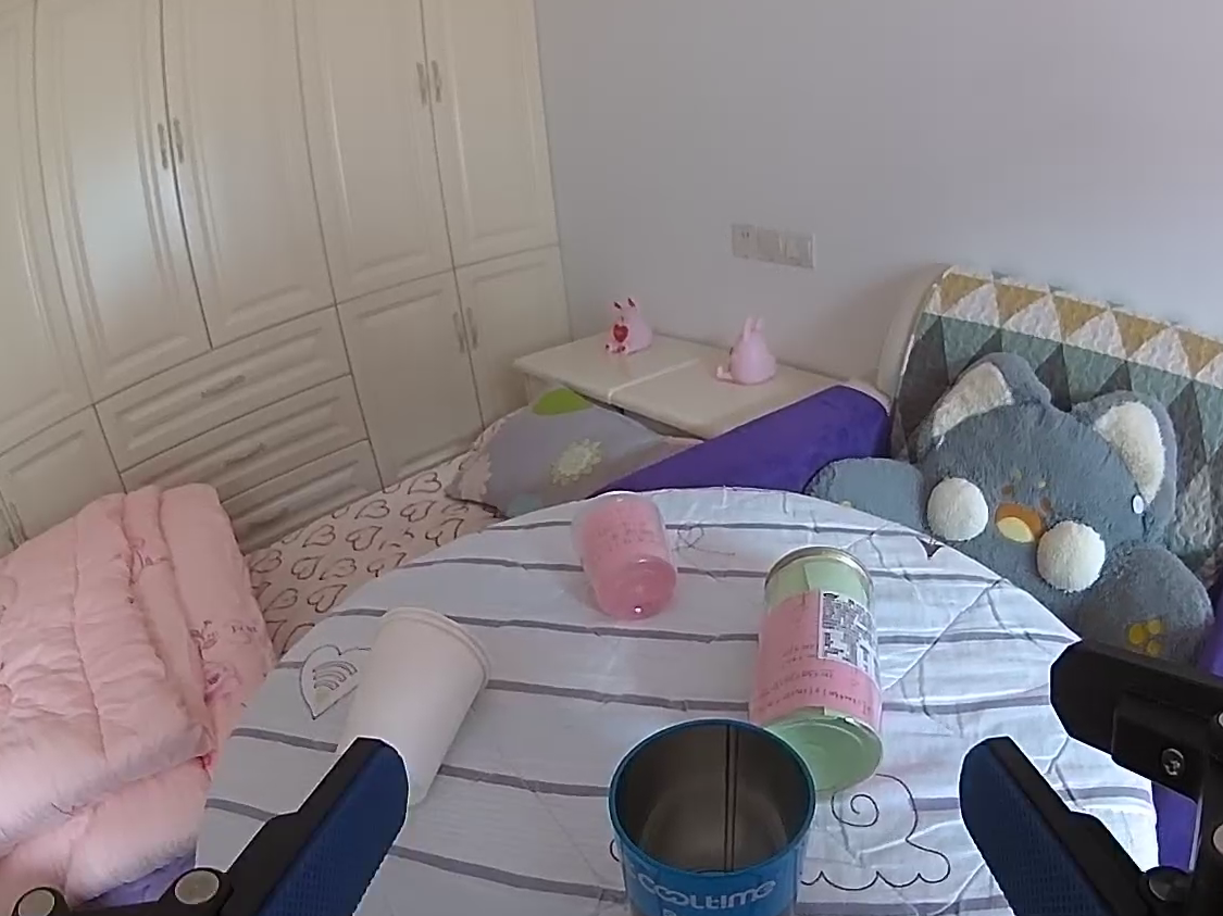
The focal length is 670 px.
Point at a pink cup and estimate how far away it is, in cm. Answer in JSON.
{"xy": [618, 534], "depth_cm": 43.3}
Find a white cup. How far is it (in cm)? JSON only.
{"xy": [424, 670], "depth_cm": 33.4}
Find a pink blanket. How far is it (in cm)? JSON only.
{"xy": [116, 641], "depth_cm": 70.8}
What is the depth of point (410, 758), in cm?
30.6
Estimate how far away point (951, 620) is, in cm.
41.3
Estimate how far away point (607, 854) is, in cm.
29.5
